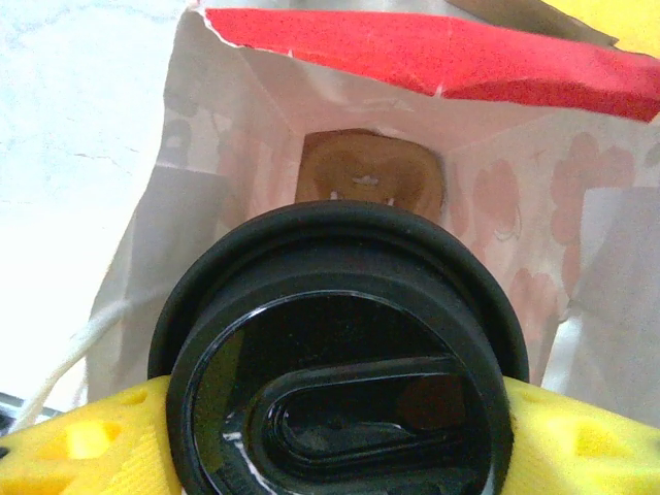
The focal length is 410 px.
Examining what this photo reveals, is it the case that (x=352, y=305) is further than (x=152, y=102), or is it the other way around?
(x=152, y=102)

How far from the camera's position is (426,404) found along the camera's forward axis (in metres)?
0.080

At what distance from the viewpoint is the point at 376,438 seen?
0.083m

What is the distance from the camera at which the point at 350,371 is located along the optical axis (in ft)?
0.255

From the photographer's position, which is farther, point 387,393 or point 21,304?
point 21,304

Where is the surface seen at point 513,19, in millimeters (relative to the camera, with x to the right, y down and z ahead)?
(139, -170, 296)

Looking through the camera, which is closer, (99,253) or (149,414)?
(149,414)

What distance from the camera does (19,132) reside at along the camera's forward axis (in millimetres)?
333

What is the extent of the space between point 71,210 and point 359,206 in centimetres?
34.2

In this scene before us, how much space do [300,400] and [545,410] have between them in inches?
1.81

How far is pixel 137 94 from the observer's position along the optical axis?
0.328 meters

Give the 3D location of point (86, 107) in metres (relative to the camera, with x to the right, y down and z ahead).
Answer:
(-0.196, -0.116, 0.330)

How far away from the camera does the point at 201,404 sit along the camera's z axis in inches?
3.06

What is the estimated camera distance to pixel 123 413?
2.92 inches

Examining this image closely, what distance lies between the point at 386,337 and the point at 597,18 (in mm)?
316

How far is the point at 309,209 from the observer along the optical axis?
0.085 m

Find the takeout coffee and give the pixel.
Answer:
[340, 413]

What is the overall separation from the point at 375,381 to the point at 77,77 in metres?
0.365
